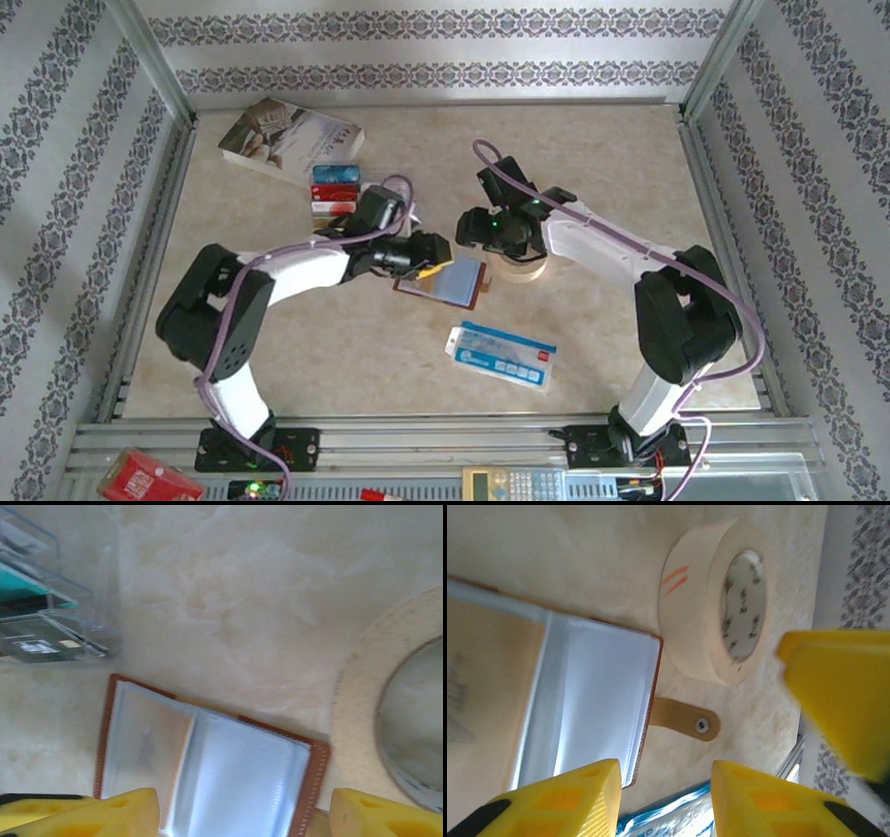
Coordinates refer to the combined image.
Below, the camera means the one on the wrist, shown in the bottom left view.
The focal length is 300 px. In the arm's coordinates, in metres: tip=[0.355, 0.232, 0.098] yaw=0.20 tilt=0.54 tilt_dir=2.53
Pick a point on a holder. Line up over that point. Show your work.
Holder: at (219, 790)
Going straight down, the gripper lands at: (296, 746)
Error right in the picture: about -0.046 m
Error up in the picture: about -0.032 m
Picture right, in the arm's axes = (cos(yaw), sin(yaw)) = (cos(0.20), sin(0.20)) = (0.980, 0.199)
Picture up, in the arm's axes = (-sin(yaw), cos(yaw)) = (-0.199, 0.980)
Move = error right * picture right + error up * picture up = -0.046 * (0.980, 0.199) + (-0.032) * (-0.199, 0.980) = (-0.039, -0.041) m
Goal = tip + move = (0.355, 0.232) + (-0.039, -0.041) = (0.316, 0.191) m
Length of the move = sqrt((-0.039)^2 + (-0.041)^2) = 0.057 m
Lined up already (within 0.02 m)? 0.057 >= 0.02, so no
